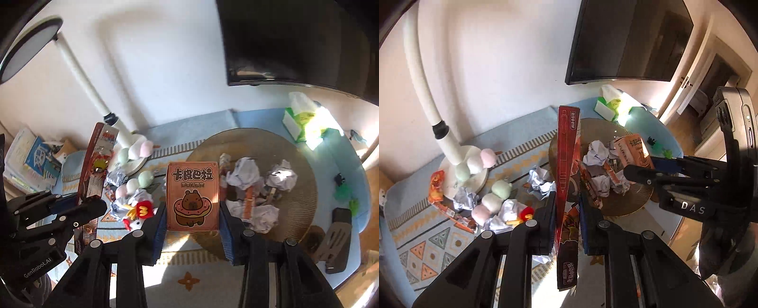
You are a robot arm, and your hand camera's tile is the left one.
In terms of distance to the camera, between the orange poker card box @ (192, 194) and the round woven tray @ (305, 170) the larger belongs to the round woven tray.
From where the picture was taken, the red-and-yellow plush toy @ (139, 210) is about 26.8 centimetres away.
The spot at pixel (67, 181) is at a depth of 44.7 centimetres.
Between the spot at pixel (242, 122) and the spot at pixel (105, 77), the greater distance from the camera belongs to the spot at pixel (242, 122).
The actual distance between the orange poker card box @ (192, 194) and the red-and-yellow plush toy @ (139, 210) is close to 20.1 centimetres.
In camera coordinates, the spot at pixel (195, 266) has a depth of 24.3 centimetres.
Depth-wise, the spot at pixel (81, 132) exceeds the spot at pixel (183, 83) by 8.1 centimetres.
